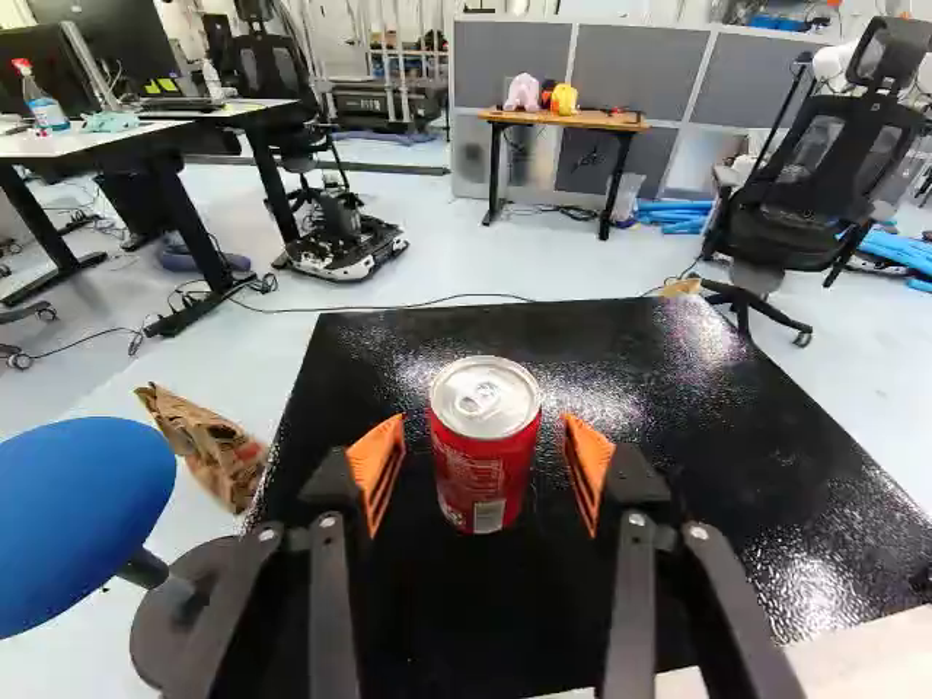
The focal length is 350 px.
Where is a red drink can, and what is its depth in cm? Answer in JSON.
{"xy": [484, 411], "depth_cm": 16.2}
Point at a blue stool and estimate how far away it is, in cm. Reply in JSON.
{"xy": [89, 481], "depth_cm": 43.0}
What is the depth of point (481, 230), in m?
2.549
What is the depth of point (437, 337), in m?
0.371
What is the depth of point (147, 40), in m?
1.323
